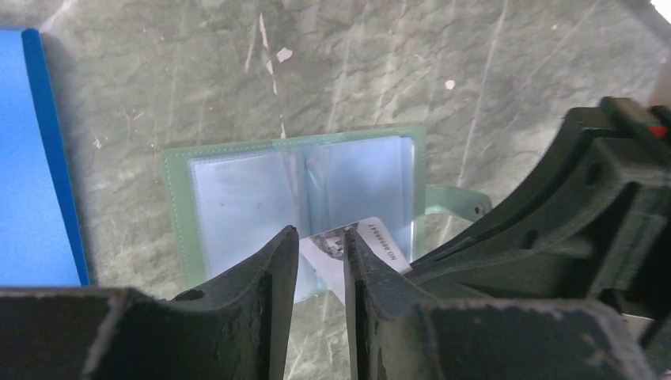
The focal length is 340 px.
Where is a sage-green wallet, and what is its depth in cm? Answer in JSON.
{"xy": [313, 182], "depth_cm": 20.7}
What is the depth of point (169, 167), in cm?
18.0
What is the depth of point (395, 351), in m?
0.041
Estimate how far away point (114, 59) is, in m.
0.163
